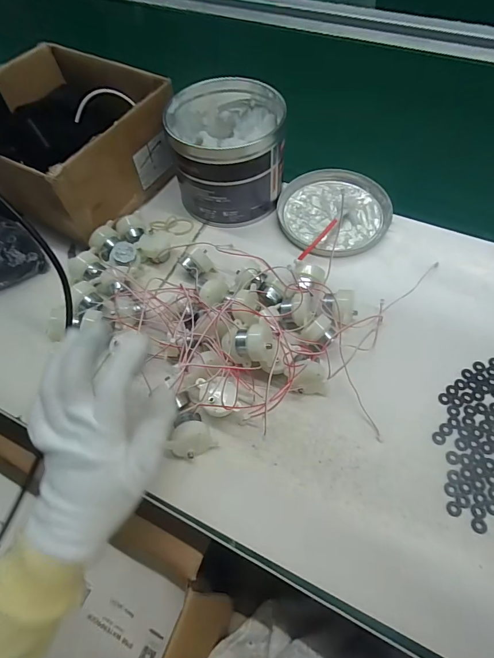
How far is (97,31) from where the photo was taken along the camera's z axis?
3.401 feet

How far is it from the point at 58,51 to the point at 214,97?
21.8cm

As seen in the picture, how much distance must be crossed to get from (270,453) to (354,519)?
7.9cm

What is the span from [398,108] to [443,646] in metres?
0.951

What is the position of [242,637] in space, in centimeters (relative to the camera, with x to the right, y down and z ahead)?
(-0.5, 31.9, 38.3)

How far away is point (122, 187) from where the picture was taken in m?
0.422

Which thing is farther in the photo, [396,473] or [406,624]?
[396,473]

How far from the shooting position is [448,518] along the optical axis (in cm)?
28.1

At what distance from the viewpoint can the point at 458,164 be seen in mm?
803

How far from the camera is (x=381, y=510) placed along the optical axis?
0.286m

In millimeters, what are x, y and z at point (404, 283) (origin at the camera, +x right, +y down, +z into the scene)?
(161, -47, 381)

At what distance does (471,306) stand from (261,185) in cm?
25.5

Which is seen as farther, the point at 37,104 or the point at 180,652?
the point at 37,104

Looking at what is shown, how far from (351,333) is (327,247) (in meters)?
0.111

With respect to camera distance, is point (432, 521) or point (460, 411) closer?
point (432, 521)

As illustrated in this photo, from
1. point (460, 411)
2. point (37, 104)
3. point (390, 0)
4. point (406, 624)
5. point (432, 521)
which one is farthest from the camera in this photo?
point (390, 0)

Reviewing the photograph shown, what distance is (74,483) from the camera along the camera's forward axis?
0.861ft

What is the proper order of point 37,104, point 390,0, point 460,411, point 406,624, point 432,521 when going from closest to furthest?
point 406,624 → point 432,521 → point 460,411 → point 37,104 → point 390,0

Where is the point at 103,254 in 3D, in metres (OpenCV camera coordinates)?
(-0.155, -0.081, 0.402)

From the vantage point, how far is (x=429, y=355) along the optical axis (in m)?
0.347

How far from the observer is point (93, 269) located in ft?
1.276

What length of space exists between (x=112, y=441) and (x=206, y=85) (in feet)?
1.190

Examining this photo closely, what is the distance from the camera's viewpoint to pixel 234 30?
2.998 feet
